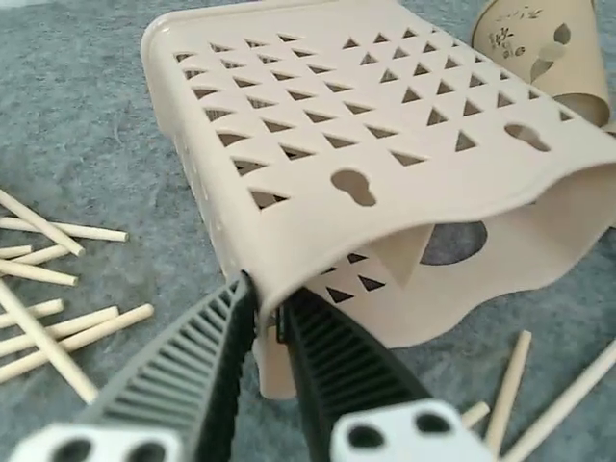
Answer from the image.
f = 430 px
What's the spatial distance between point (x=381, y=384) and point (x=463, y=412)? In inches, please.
Approximately 4.5 in
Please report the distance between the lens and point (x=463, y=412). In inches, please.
Approximately 7.1 in
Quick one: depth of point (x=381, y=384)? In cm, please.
Approximately 8.9 cm
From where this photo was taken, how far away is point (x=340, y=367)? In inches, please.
Approximately 3.7 in
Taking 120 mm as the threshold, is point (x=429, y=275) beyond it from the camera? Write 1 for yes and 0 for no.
1
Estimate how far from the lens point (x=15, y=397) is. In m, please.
Approximately 0.172 m
